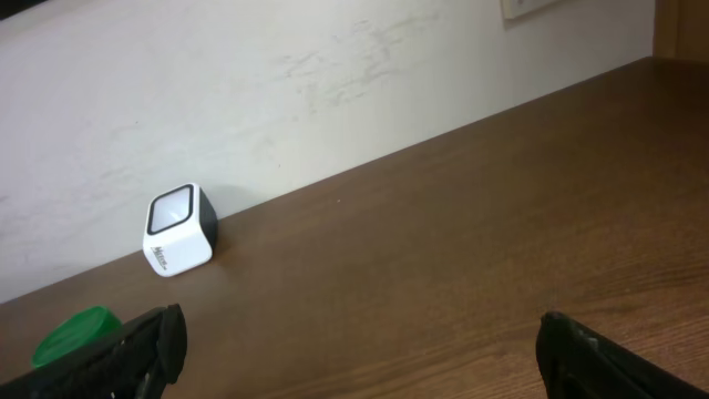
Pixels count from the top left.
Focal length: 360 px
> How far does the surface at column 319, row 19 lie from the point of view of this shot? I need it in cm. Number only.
52.1
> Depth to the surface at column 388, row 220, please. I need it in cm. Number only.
45.9
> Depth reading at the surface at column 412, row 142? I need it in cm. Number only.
61.9
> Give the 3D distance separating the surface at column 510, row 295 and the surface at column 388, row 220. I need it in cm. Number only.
18.9
